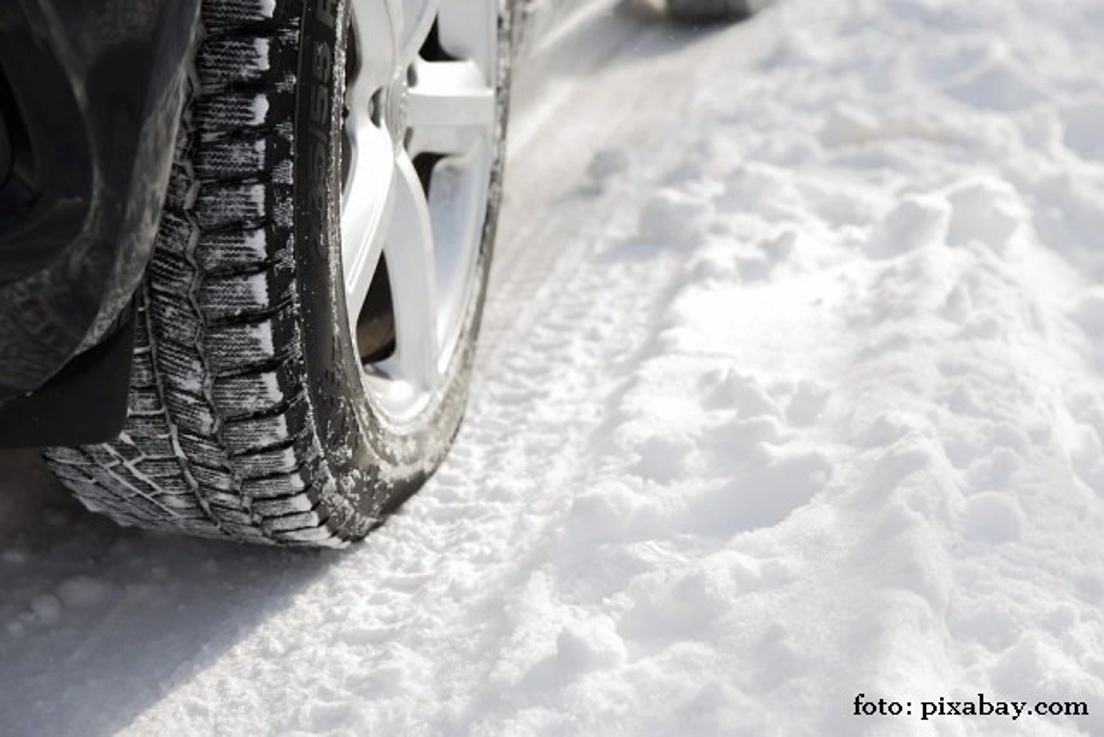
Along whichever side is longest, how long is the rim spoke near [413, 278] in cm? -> 16.0 centimetres
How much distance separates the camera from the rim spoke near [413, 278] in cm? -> 114.5 centimetres
